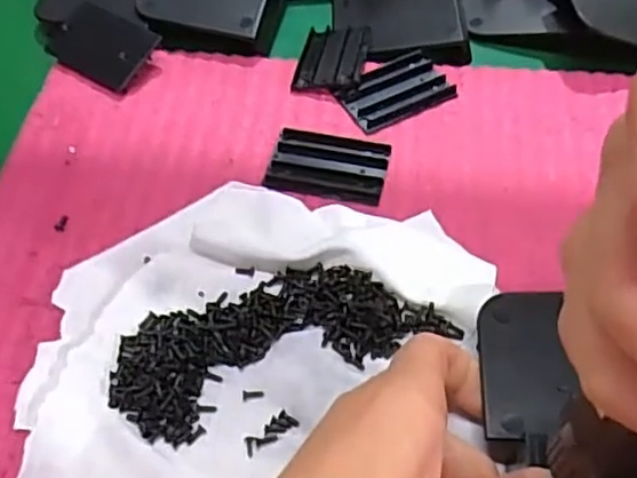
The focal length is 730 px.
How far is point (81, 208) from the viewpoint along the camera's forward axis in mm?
334

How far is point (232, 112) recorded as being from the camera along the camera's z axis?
367 mm

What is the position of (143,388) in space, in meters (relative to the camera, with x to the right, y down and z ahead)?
(-0.065, 0.055, 0.274)

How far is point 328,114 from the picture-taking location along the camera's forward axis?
0.366 metres

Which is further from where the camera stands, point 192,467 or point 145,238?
point 145,238

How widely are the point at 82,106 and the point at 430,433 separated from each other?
0.252 meters

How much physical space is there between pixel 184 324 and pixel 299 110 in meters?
0.129

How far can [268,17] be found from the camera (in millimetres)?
399

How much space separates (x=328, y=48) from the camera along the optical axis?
387 mm

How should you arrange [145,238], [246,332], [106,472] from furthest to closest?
1. [145,238]
2. [246,332]
3. [106,472]

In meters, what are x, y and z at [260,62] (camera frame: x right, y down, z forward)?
(-0.031, -0.094, 0.391)

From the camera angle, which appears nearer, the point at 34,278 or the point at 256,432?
the point at 256,432

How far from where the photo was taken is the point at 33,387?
0.282 m

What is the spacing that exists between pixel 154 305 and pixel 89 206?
67 millimetres

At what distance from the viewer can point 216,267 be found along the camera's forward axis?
31.0cm

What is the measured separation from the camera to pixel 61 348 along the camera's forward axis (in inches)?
11.43

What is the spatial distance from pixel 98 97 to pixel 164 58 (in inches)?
1.64

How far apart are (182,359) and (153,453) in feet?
0.118

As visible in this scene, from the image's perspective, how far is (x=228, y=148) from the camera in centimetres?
35.3

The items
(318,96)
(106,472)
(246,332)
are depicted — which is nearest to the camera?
(106,472)

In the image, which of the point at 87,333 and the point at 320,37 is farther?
the point at 320,37

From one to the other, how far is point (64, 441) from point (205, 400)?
51mm

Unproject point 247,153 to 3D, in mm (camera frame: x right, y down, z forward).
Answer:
(-34, -41, 351)
